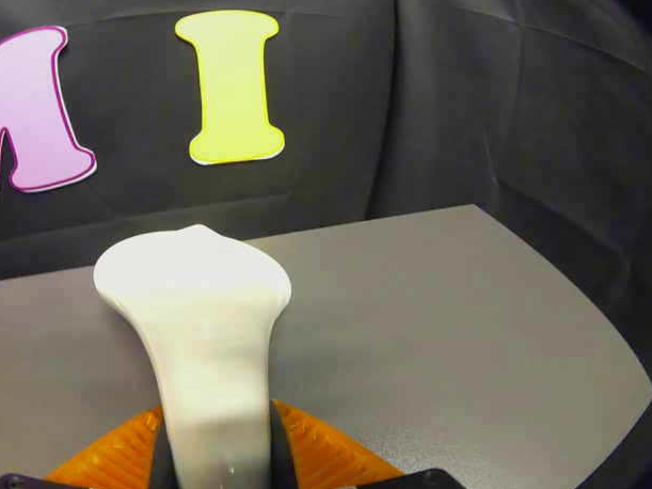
Which one's further back, the point at (118, 435) or the black cloth wall at (495, 96)? -> black cloth wall at (495, 96)
What distance is the point at (70, 122) from the camera at, in meters? Just the number. -> 0.409
How far is the point at (106, 486) to the black cloth wall at (495, 96), in meters? Just the number. -> 0.757
